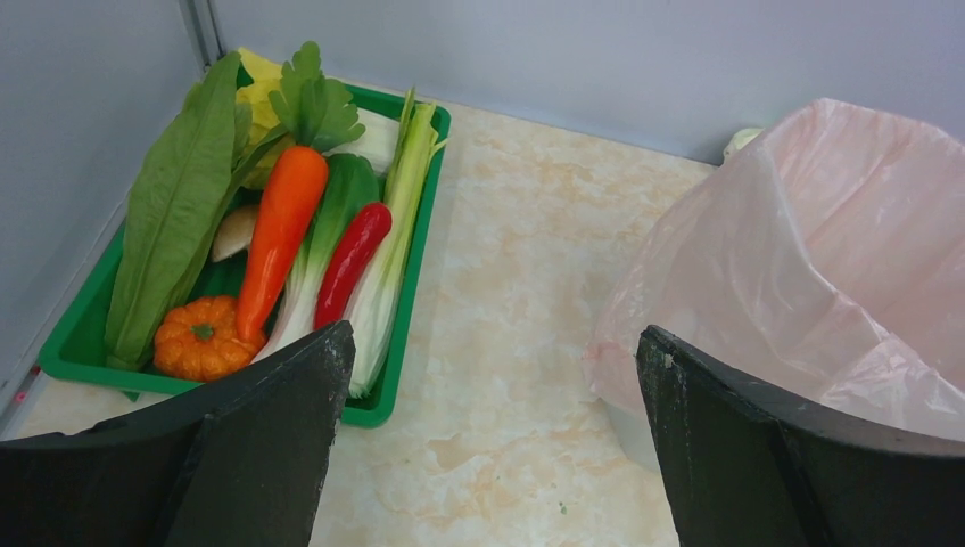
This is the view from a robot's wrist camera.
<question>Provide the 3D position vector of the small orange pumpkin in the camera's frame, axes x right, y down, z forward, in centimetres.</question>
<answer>(-21.4, 5.8, 36.3)</answer>
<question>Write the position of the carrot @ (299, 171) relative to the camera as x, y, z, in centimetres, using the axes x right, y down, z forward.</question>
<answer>(-16.1, -8.7, 41.5)</answer>
